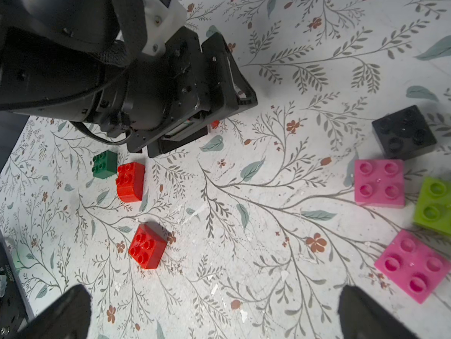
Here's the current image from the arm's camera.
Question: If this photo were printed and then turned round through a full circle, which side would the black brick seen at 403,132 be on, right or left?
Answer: right

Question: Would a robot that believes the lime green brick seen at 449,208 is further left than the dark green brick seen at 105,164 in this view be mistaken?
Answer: yes

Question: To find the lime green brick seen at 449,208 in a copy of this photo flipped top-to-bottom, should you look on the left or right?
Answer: right

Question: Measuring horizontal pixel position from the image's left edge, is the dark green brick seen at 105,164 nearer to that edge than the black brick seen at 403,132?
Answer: yes

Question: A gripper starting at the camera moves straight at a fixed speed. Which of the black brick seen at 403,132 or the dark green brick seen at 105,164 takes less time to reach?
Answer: the black brick

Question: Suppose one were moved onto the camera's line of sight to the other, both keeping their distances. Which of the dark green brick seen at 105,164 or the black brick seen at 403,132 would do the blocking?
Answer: the black brick

